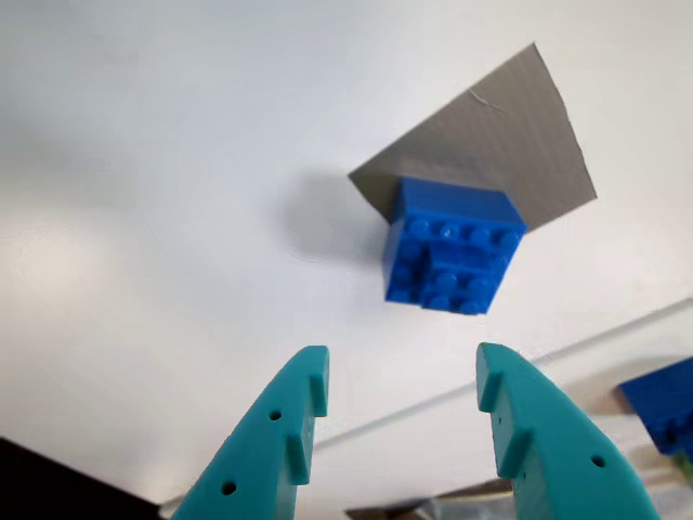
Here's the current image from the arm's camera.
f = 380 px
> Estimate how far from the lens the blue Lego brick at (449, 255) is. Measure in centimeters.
8.9 centimeters.
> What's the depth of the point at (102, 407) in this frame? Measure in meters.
0.169 meters.
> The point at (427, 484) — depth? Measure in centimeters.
21.6 centimeters.
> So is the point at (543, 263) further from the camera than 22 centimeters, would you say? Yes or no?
No.
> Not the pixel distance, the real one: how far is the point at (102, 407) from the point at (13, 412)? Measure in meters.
0.044 meters.
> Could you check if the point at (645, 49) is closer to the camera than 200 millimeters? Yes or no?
Yes.
